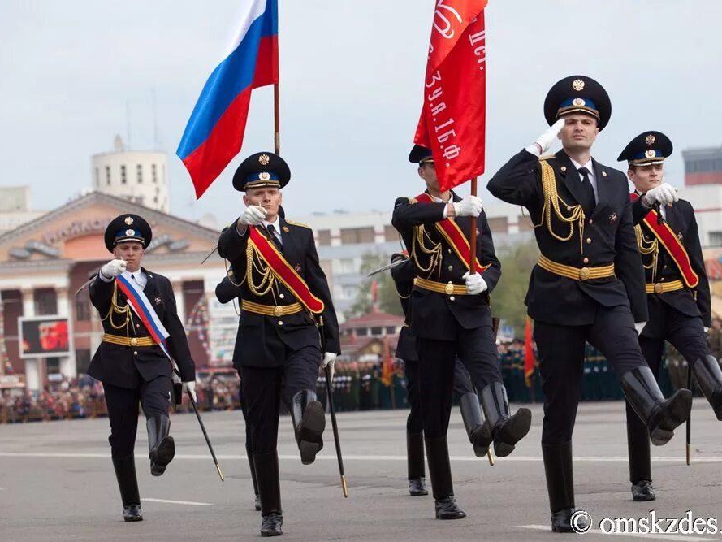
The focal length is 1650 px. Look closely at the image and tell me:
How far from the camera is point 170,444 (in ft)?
38.3

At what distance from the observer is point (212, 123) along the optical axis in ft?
38.5

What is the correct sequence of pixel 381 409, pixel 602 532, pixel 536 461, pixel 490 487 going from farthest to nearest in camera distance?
pixel 381 409, pixel 536 461, pixel 490 487, pixel 602 532

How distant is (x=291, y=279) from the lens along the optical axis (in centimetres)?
998

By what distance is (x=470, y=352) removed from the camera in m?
9.99

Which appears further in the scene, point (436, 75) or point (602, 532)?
point (436, 75)

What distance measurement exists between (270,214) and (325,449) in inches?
418

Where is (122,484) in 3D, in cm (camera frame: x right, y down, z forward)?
(-173, 155, 1195)

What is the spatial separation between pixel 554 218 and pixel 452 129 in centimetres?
163

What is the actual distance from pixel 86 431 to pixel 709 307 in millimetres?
29569

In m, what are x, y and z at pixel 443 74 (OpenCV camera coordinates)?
(0.52, -1.24, 10.45)

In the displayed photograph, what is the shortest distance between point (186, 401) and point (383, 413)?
2838 cm

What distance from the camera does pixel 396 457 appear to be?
1775cm

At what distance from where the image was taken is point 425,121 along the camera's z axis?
10704mm

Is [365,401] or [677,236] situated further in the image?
[365,401]

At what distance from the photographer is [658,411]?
832 centimetres

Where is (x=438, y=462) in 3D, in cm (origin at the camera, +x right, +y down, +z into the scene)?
(47, 116, 998)

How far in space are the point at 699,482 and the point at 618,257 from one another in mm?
2780

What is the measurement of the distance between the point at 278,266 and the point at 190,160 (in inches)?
77.2

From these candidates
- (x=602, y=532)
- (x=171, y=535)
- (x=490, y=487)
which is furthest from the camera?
(x=490, y=487)

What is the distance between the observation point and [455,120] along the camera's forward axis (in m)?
10.4

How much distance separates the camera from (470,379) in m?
10.4
